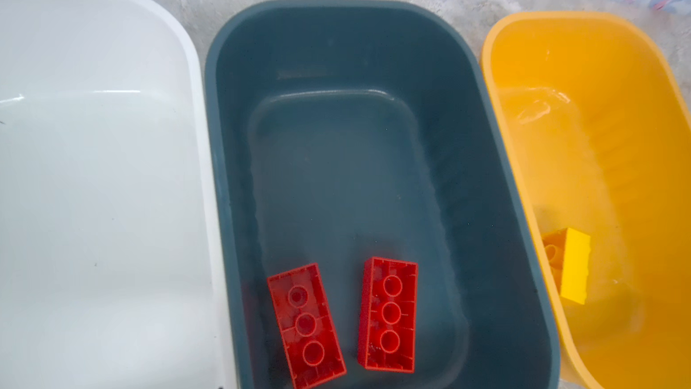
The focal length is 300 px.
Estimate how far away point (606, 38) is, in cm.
23.1
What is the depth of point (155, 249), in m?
0.19
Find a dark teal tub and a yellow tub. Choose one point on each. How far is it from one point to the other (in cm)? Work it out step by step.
Dark teal tub: pixel (359, 156), depth ≈ 23.0 cm
Yellow tub: pixel (661, 338), depth ≈ 22.7 cm
Difference across the image ≈ 26.3 cm
Depth difference = 23.0 - 22.7 = 0.3 cm
Total distance = √(difference across the image² + depth difference²) = √(26.3² + 0.3²) = 26.3 cm
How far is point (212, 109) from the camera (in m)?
0.15
